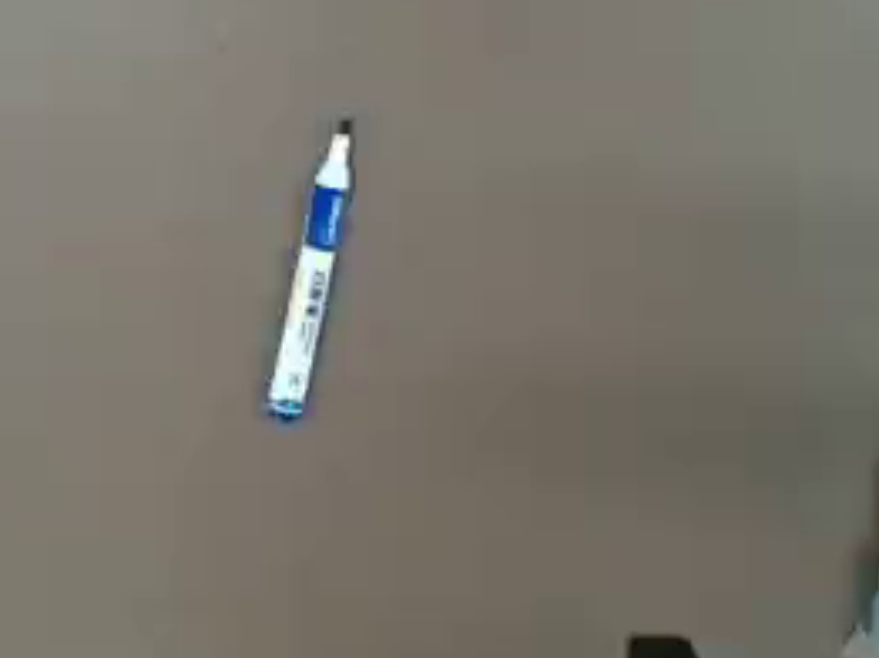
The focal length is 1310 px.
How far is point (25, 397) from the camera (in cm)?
59.9
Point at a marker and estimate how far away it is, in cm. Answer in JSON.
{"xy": [333, 179], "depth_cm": 57.3}
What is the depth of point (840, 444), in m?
0.588
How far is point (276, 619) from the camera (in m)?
0.607
